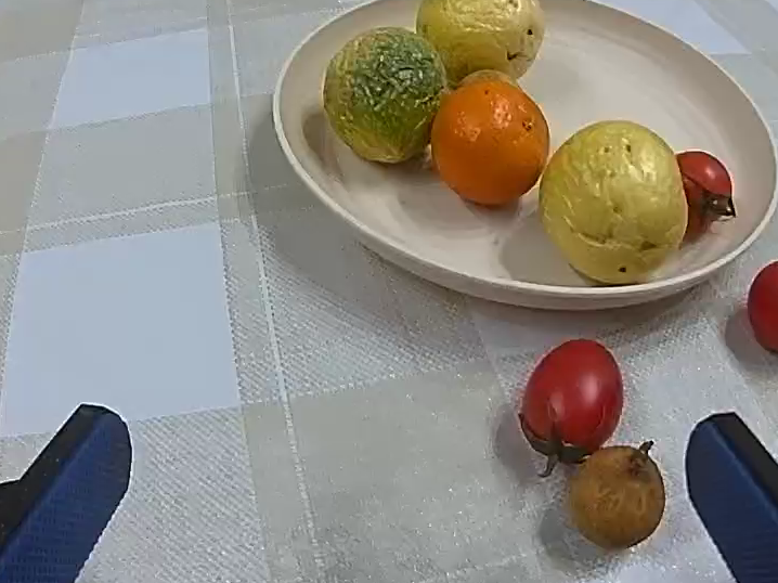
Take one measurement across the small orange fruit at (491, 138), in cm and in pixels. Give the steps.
Physical span ≈ 4.0 cm
Endpoints: (447, 183), (531, 99)
Span in the image = √((531 − 447)² + (183 − 99)²) = 119 px
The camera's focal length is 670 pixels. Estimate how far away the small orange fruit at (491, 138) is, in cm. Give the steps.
Distance = focal length × physical span ÷ span in the image = 670 × 4.0 ÷ 119 = 22.5 cm
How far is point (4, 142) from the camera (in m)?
0.258
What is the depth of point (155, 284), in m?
0.208
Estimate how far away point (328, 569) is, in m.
0.146
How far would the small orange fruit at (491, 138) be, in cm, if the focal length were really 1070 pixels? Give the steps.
Distance = focal length × physical span ÷ span in the image = 1070 × 4.0 ÷ 119 = 36.0 cm
